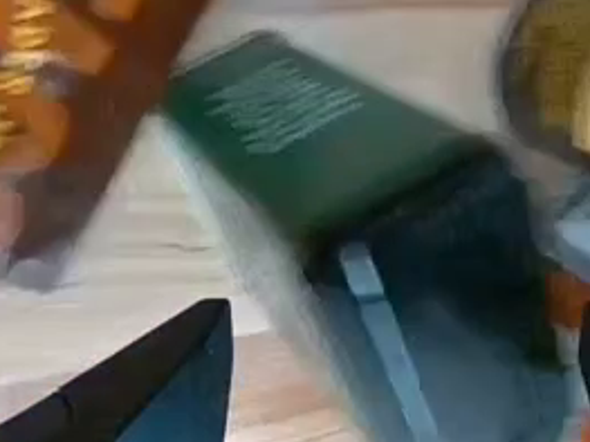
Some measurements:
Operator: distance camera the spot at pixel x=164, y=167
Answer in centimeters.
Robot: 15.6 centimeters
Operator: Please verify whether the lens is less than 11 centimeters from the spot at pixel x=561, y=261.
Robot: no
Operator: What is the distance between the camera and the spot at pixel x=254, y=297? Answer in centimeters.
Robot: 17.7 centimeters
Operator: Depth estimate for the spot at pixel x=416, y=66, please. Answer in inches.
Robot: 6.7 inches
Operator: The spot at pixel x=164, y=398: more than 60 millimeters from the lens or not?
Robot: yes
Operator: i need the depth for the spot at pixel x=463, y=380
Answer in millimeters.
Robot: 98 millimeters
